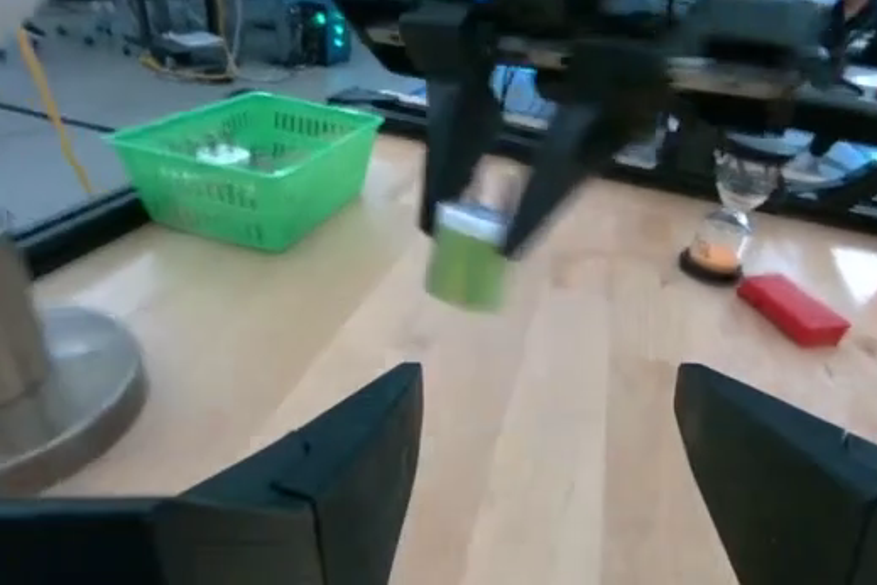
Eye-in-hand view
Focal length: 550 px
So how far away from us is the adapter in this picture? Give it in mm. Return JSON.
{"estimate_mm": 205}

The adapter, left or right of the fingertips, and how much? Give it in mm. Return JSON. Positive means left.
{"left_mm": 23}

